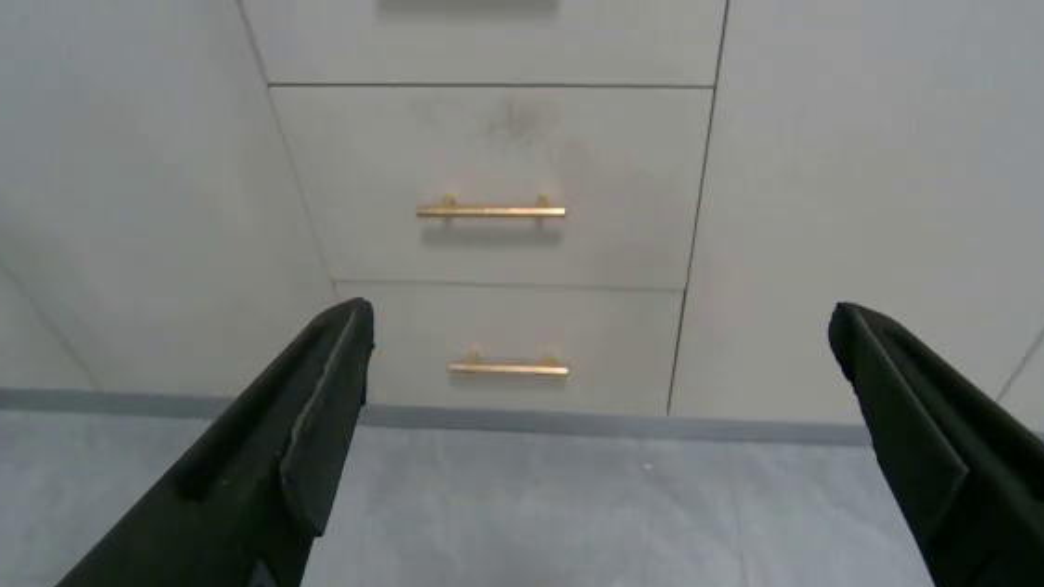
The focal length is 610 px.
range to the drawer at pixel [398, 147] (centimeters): 62.8
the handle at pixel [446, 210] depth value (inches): 26.2
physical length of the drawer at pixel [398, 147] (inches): 16.9
